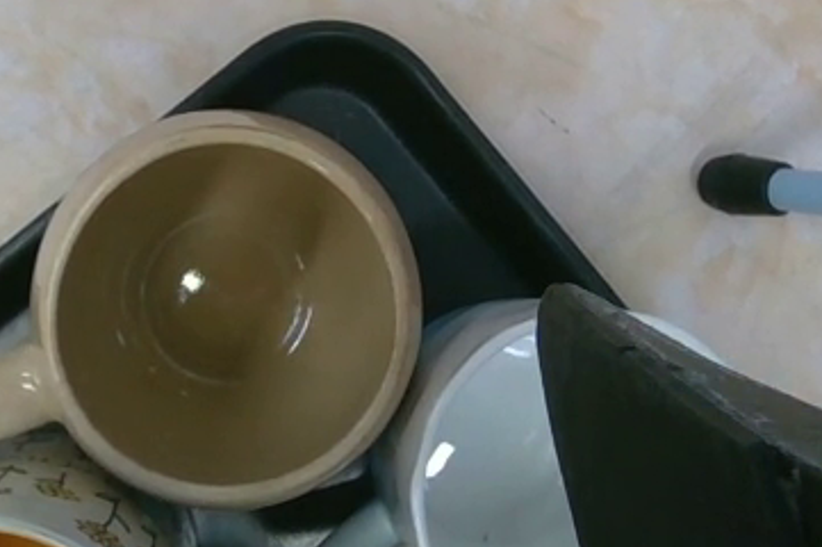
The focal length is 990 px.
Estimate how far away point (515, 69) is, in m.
0.325
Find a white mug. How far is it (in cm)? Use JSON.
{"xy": [458, 541], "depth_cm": 23.3}
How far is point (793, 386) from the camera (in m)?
0.321
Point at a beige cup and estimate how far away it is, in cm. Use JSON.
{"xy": [217, 358], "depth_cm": 30.2}
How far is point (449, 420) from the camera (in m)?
0.230
